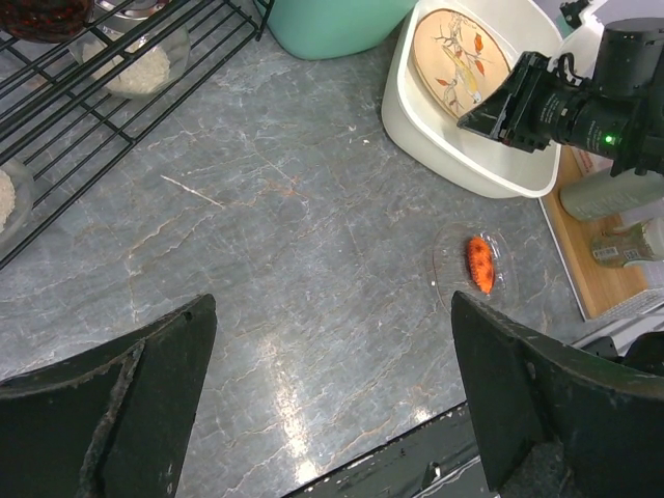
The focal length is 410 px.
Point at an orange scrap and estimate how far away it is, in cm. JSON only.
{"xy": [480, 264], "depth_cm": 54.1}
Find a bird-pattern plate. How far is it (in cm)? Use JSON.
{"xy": [462, 66], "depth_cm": 63.1}
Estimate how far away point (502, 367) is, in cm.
10.2
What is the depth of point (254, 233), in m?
0.435
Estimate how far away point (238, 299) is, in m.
0.411
